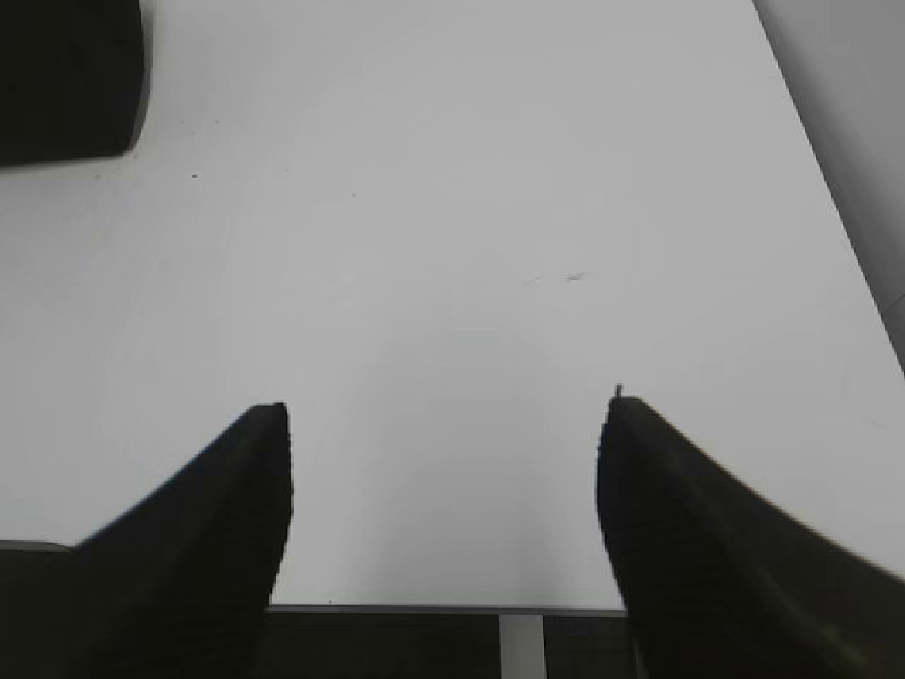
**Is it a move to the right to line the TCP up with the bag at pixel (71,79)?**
No.

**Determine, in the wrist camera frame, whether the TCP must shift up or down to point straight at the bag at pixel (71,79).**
Up.

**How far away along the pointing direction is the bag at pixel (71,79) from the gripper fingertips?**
0.298 metres.

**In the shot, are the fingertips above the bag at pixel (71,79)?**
No.

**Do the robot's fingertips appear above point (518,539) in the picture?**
Yes.

